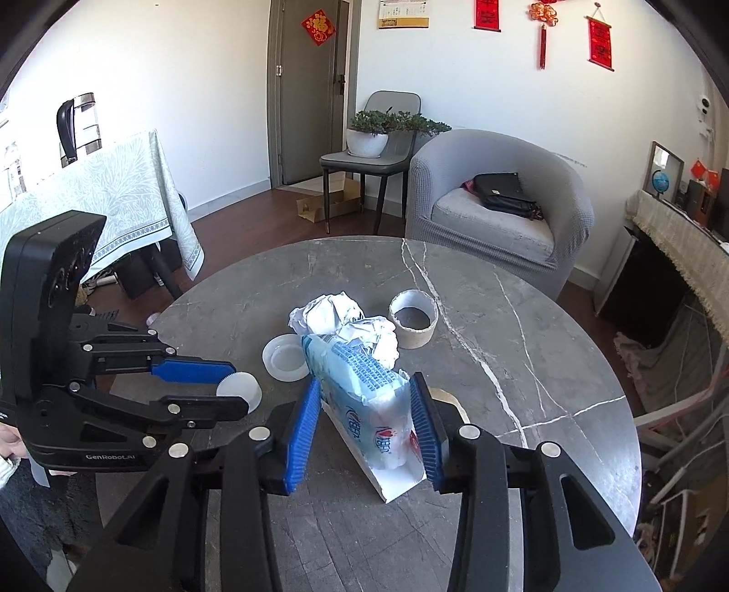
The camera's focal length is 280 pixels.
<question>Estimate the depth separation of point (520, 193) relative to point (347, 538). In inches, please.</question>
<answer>The gap is 35.9 inches.</answer>
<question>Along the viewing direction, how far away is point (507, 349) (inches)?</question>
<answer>Estimated at 8.9 inches.</answer>
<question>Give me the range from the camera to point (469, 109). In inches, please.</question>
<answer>Maybe 44.1 inches.</answer>
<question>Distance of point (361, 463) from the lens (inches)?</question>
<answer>Approximately 5.5 inches.</answer>
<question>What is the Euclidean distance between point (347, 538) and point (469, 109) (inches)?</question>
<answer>About 64.5 inches, straight-line.</answer>
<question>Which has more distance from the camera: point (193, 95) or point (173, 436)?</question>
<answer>Farther: point (193, 95)</answer>
